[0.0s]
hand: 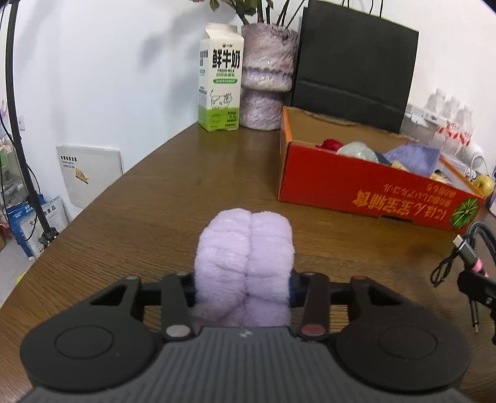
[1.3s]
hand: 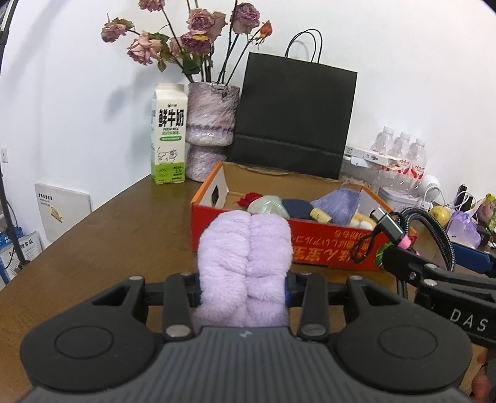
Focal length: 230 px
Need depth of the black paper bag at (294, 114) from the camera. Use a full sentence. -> From where the picture was taken, the black paper bag at (294, 114) is about 19.1 inches away.
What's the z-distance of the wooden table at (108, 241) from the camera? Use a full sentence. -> The wooden table at (108, 241) appears at a camera distance of 11.5 inches.
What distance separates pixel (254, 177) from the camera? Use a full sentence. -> Pixel (254, 177) has a depth from the camera of 19.5 inches.
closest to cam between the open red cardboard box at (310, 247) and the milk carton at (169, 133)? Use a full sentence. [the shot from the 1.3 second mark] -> Between the open red cardboard box at (310, 247) and the milk carton at (169, 133), the one more in the foreground is the open red cardboard box.
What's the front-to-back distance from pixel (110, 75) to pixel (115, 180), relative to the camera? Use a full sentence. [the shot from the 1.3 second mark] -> The depth gap between pixel (110, 75) and the farther pixel (115, 180) is 5.8 inches.
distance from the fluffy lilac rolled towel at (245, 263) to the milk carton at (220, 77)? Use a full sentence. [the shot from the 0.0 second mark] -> The distance of the fluffy lilac rolled towel at (245, 263) from the milk carton at (220, 77) is about 16.4 inches.
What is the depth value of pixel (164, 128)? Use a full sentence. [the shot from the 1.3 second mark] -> Seen from the camera, pixel (164, 128) lies at a depth of 18.6 inches.
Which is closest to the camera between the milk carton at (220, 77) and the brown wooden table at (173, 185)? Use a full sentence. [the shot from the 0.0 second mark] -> Of the brown wooden table at (173, 185) and the milk carton at (220, 77), the one nearer the lens is the brown wooden table.
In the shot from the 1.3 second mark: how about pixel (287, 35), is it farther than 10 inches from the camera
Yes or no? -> Yes
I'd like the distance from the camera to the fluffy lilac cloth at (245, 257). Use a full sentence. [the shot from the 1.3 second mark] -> Relative to the camera, the fluffy lilac cloth at (245, 257) sits at a depth of 4.6 inches.
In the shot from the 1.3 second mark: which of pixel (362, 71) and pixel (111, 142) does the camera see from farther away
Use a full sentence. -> Of the two, pixel (362, 71) and pixel (111, 142), the farther is pixel (111, 142).
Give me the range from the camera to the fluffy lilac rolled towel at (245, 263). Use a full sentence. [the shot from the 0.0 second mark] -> The fluffy lilac rolled towel at (245, 263) lies at roughly 4.4 inches from the camera.
